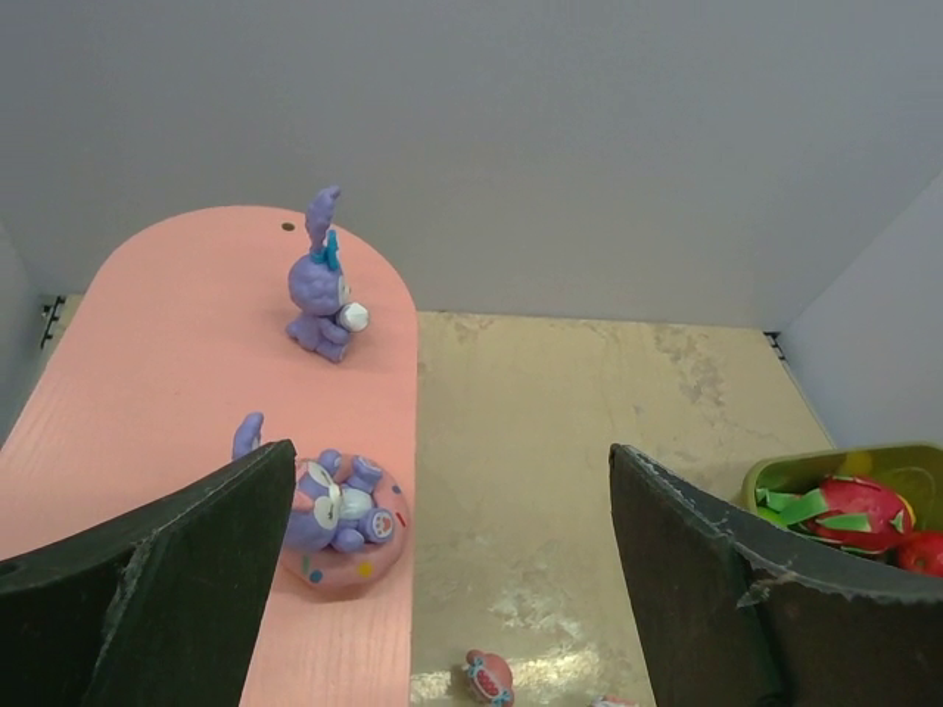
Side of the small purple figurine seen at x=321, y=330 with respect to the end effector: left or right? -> left
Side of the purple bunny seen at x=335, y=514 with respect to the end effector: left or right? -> left
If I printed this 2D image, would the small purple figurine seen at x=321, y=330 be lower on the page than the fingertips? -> no
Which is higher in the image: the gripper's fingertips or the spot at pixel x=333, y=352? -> the spot at pixel x=333, y=352
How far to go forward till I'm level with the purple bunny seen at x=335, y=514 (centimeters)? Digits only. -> 2.5
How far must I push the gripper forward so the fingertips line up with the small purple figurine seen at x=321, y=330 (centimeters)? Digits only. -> 13.5
